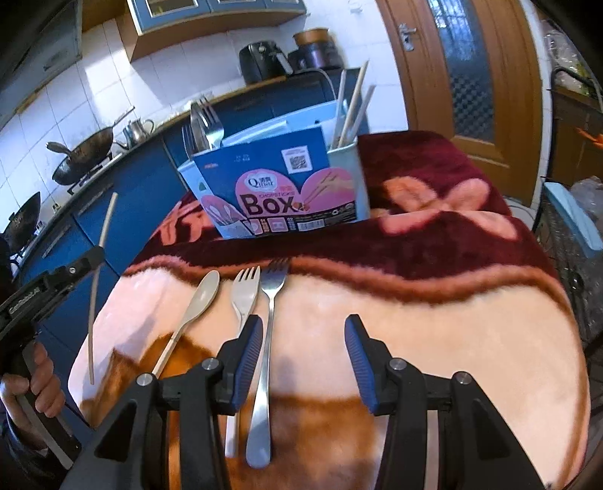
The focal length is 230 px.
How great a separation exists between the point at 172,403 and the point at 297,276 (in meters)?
0.144

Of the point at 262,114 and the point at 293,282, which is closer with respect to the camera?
the point at 293,282

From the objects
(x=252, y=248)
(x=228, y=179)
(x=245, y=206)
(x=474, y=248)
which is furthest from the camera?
(x=252, y=248)

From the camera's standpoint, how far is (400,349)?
125 mm

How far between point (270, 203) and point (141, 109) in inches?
47.16

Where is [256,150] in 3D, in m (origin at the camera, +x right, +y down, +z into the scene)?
(-0.036, -0.087, 0.166)

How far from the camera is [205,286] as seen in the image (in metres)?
0.210

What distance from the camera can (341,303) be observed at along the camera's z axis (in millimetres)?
162

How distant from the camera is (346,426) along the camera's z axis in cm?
10.2

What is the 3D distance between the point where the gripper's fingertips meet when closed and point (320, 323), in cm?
3.0

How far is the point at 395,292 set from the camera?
154mm

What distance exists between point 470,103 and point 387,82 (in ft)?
1.688

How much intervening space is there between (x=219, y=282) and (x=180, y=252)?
0.421 feet

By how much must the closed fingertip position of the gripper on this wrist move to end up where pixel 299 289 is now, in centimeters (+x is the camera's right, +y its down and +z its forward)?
(-0.3, -1.4, 5.4)

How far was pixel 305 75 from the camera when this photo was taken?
33.12 inches

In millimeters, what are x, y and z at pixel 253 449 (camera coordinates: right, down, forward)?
(-29, 110, 100)

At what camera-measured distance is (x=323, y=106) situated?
19.8 cm

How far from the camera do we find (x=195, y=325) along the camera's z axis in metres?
0.188

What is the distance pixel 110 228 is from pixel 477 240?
0.845m

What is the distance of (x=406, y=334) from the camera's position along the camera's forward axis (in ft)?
0.428

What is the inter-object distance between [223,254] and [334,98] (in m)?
1.211

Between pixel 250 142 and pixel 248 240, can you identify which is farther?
pixel 248 240

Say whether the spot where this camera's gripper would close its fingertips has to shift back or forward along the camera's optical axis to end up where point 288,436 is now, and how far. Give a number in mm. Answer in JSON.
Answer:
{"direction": "back", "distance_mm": 24}

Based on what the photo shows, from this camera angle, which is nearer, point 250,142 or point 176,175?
point 250,142

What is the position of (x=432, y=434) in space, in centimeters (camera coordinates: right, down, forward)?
(6.9, 9.1, 8.2)

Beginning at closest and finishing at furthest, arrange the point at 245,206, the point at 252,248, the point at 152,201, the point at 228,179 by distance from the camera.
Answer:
1. the point at 228,179
2. the point at 245,206
3. the point at 252,248
4. the point at 152,201

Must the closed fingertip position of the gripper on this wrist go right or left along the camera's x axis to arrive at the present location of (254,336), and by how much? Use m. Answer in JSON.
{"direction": "left", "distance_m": 0.023}
